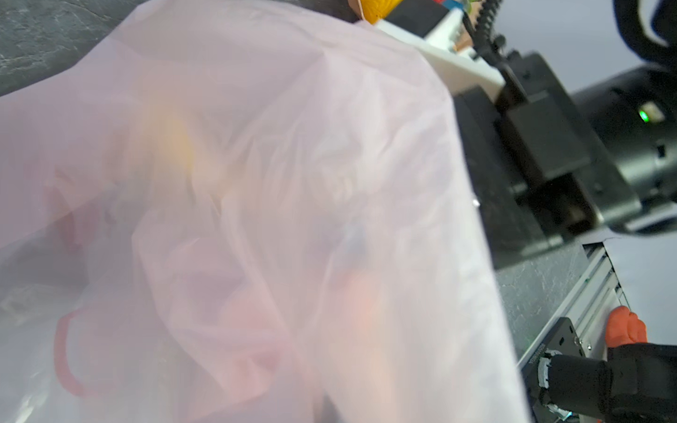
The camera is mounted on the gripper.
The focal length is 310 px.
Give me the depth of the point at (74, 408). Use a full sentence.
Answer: The point at (74, 408) sits 6.9 inches from the camera.
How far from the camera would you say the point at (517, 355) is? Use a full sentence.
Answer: The point at (517, 355) appears at a camera distance of 16.8 inches.
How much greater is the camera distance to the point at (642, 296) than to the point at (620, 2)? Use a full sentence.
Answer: The distance from the camera to the point at (642, 296) exceeds that to the point at (620, 2) by 19.4 inches.
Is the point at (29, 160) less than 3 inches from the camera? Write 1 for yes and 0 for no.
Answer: 0
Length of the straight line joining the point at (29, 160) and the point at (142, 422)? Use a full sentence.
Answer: A string stretched from the point at (29, 160) to the point at (142, 422) would measure 6.9 inches.
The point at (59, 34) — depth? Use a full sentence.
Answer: The camera sees the point at (59, 34) at a depth of 8.4 inches.
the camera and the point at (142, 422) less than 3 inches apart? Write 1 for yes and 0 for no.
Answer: 0
